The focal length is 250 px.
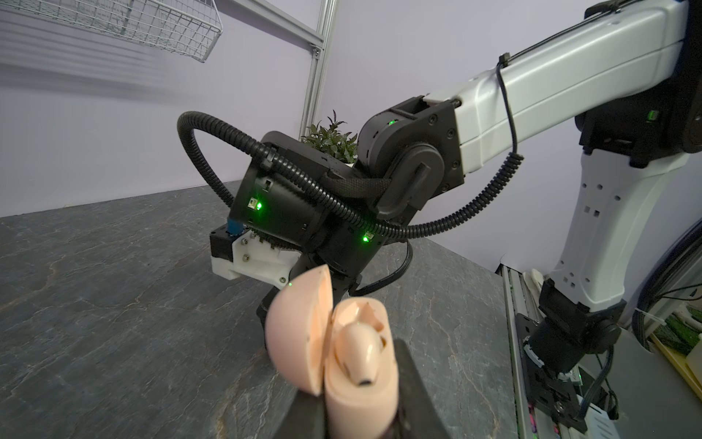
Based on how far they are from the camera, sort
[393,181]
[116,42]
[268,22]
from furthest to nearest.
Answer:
[268,22] > [116,42] > [393,181]

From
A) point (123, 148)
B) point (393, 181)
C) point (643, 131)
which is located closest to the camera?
point (393, 181)

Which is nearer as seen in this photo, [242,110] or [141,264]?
[141,264]

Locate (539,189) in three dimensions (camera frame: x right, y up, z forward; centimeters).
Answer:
(46.5, 6.3, 62.3)

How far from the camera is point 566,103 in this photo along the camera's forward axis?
0.19 m

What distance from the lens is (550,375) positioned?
37.0 centimetres

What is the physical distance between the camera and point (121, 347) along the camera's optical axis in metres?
0.25

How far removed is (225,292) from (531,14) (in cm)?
81.3

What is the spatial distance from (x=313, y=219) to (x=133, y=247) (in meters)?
0.36

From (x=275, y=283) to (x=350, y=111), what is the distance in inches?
26.97

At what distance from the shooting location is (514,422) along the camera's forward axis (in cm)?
30.3

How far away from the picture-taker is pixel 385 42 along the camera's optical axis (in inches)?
27.88

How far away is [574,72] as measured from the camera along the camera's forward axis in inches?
7.27

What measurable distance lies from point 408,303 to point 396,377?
1.301 ft

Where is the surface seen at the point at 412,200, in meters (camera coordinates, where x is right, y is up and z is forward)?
(0.041, 0.010, 0.174)

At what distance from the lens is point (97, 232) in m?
0.37

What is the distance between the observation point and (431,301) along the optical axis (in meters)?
0.46

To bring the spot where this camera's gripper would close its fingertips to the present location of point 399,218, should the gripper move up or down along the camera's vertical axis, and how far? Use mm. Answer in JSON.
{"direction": "up", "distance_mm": 49}

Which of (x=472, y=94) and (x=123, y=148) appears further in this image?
(x=123, y=148)

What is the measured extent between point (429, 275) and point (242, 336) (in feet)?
1.26

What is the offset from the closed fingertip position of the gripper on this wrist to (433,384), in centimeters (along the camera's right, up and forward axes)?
(10.1, -15.1, 22.3)

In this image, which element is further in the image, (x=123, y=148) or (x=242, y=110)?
(x=242, y=110)

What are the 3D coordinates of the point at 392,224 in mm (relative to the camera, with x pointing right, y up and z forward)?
(28, -6, 190)

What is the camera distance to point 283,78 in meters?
0.72

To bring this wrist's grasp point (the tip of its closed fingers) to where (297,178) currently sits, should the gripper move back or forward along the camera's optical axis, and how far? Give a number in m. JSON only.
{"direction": "forward", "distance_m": 0.074}

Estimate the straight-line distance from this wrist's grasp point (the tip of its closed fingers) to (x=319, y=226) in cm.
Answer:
10.4

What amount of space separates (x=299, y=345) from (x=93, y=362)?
30.6 centimetres
